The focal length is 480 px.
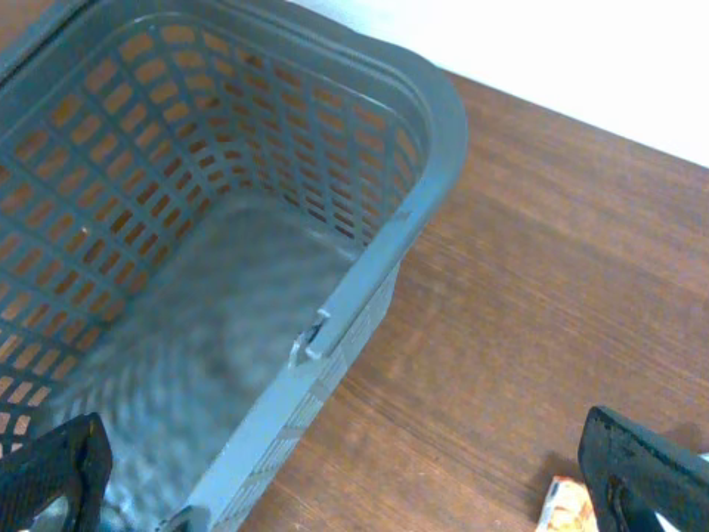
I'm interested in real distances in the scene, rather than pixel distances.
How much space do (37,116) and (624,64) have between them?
53.8 cm

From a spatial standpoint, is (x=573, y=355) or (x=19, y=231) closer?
(x=19, y=231)

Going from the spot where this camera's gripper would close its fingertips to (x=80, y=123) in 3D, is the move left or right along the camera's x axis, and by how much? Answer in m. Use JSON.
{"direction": "left", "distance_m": 0.209}

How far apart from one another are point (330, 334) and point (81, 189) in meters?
0.30

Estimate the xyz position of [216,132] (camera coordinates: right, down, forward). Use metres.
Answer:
(-0.134, -0.129, 0.462)

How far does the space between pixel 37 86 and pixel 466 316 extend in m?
0.42

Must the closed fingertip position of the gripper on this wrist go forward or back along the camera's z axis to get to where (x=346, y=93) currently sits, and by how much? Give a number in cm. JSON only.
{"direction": "forward", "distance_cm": 22.0}

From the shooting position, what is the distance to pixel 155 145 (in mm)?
434

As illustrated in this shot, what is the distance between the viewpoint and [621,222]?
526 millimetres

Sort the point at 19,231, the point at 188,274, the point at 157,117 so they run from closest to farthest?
the point at 19,231 < the point at 157,117 < the point at 188,274

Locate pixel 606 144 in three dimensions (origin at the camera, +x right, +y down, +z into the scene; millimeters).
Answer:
(296, -143, 566)

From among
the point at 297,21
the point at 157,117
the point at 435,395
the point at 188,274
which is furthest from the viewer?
the point at 188,274

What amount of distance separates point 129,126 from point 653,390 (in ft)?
1.75

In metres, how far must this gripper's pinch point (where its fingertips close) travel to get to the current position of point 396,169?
0.26

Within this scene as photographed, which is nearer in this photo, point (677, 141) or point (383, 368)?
point (383, 368)

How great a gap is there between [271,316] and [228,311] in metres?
0.05

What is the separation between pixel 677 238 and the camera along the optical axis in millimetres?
512

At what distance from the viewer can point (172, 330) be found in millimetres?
492

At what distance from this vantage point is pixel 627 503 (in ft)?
0.26

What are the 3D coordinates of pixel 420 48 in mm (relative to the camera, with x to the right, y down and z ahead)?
(87, -289, 636)

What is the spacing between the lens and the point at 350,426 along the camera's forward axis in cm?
47.3

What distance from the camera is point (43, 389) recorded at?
0.46 meters

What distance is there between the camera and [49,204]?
375mm

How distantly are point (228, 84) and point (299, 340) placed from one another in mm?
277

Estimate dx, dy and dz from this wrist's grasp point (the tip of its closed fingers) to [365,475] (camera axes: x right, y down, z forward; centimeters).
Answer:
(1.3, 16.5, 35.9)

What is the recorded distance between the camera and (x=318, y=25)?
307mm

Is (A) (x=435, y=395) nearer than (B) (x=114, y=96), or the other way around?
(B) (x=114, y=96)
